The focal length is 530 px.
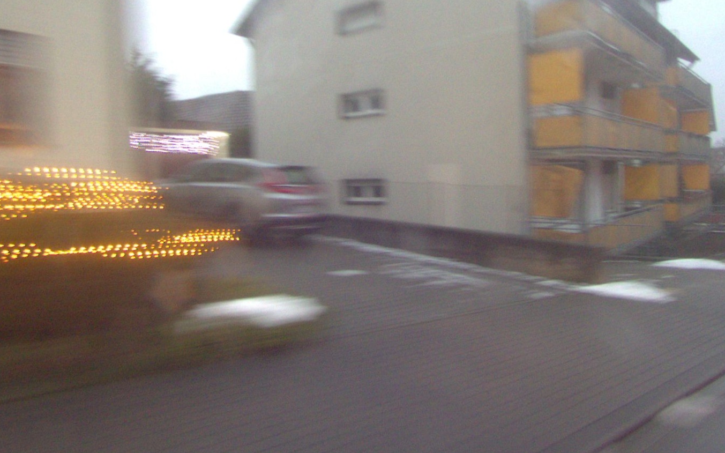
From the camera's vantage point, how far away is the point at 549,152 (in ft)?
46.0

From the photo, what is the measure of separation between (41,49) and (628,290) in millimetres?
8364

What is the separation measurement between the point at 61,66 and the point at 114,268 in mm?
3614

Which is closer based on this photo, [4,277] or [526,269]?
[4,277]

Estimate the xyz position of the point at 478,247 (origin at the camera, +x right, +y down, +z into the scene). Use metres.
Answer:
(2.07, 0.35, 9.59)

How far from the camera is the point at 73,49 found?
20.6 ft

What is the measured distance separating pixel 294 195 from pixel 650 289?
6069 millimetres

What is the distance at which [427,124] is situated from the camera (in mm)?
15925

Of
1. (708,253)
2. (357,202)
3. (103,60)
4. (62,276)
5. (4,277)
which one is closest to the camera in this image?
(4,277)

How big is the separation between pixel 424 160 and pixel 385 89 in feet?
8.59

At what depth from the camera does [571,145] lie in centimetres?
1370

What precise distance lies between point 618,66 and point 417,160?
7.34 meters

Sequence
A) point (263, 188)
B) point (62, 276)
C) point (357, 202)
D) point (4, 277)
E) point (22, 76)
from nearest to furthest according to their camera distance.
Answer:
1. point (4, 277)
2. point (62, 276)
3. point (22, 76)
4. point (263, 188)
5. point (357, 202)

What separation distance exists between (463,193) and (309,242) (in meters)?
6.09

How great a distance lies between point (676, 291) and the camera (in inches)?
323

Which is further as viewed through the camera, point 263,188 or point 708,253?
point 708,253

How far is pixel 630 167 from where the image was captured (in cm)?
2099

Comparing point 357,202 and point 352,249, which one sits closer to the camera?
point 352,249

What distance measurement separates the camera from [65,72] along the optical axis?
6245mm

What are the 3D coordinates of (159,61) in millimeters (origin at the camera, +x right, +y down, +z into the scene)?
(-2739, -2150, 7010)

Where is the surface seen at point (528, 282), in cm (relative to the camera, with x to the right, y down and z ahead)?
(248, 80, 808)

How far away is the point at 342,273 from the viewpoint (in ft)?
26.0

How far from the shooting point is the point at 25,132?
19.9ft
